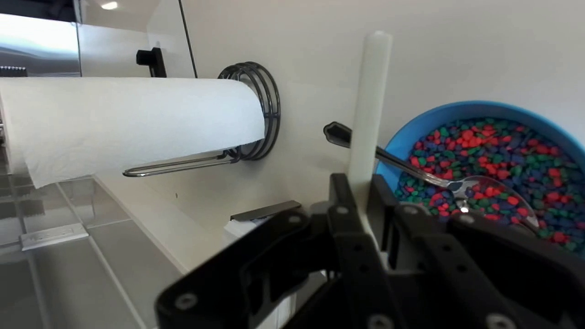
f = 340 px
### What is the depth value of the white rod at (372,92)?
approximately 142 mm

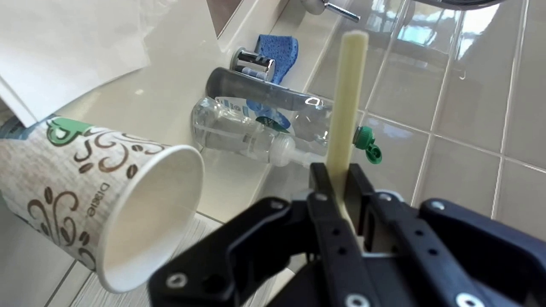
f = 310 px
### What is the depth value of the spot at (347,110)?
approximately 146 mm

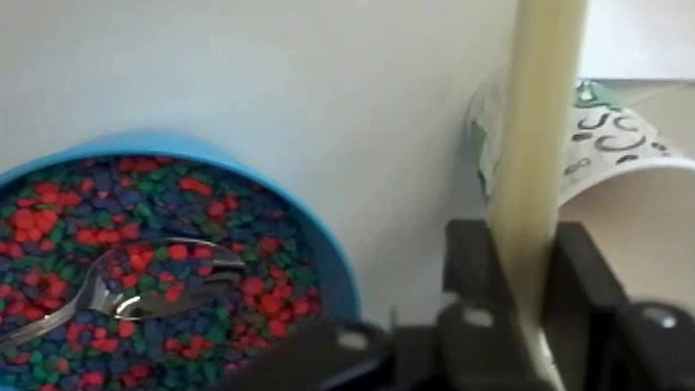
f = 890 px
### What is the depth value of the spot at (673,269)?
approximately 339 mm

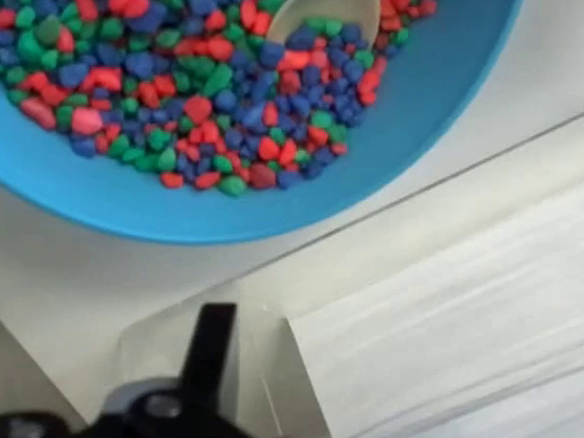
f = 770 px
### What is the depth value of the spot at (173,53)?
approximately 235 mm

